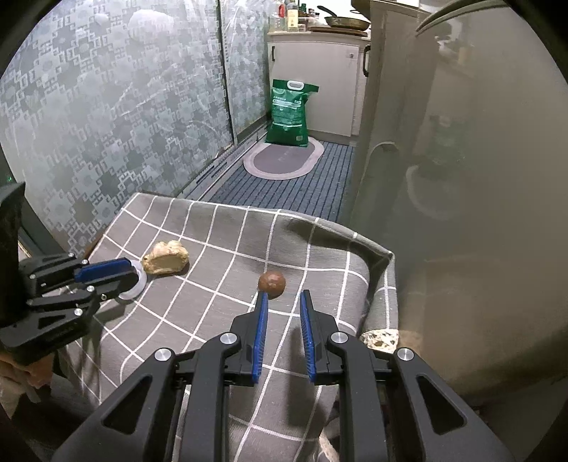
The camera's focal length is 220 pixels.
From where the picture was taken, the point at (231, 381) is about 6.5 centimeters away.
From where the picture was taken, the point at (147, 106) is about 48.0 centimeters away.
From where the picture was taken, the point at (267, 69) is about 111.3 centimeters away.
From where the picture was taken, the point at (317, 352) is about 7.5 centimeters away.
From where the picture was taken, the point at (266, 205) is about 90.4 centimeters away.
From where the picture was taken, the point at (189, 136) is about 71.9 centimeters away.
